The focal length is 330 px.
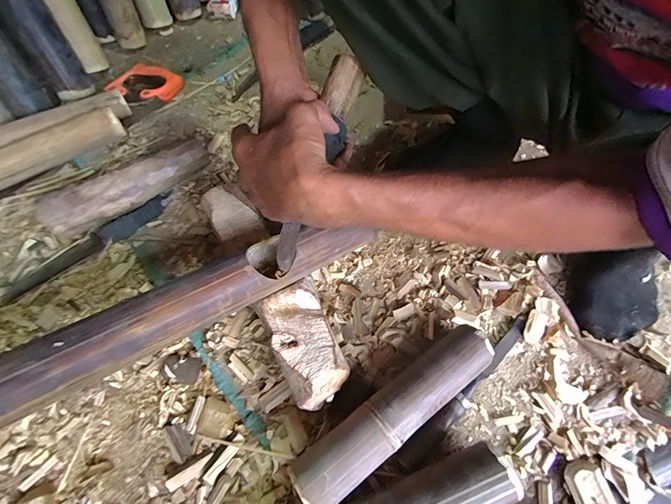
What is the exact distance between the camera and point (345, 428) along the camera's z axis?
1.147ft

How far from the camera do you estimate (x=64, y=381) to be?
0.32m

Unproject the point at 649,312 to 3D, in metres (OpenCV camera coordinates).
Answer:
(0.418, 0.081, 0.430)

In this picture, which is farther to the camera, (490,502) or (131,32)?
(131,32)

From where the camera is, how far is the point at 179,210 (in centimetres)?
55.9

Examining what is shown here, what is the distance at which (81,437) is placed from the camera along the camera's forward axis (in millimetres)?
402

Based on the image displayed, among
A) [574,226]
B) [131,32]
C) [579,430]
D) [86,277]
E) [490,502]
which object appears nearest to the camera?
[574,226]

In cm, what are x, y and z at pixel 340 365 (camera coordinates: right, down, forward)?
(0.7, 13.4, 38.8)

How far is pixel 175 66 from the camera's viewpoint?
0.73m

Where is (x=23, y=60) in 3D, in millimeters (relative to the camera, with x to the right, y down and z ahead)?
(-543, -334, 597)

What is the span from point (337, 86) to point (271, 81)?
65 millimetres

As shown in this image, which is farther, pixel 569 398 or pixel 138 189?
pixel 138 189

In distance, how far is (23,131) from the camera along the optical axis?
56.3 centimetres

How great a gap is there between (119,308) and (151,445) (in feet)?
0.59

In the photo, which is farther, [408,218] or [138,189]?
[138,189]

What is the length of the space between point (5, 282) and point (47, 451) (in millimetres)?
260

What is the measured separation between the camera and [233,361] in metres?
0.43

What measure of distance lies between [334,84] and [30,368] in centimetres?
39.5

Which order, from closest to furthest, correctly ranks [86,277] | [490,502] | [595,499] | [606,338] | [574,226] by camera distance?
[574,226] < [490,502] < [595,499] < [606,338] < [86,277]

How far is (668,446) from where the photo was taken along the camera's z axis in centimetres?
37.1

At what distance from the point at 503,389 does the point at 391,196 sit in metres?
0.32

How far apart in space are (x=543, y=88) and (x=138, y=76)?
73.1 cm

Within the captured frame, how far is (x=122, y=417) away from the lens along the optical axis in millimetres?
415
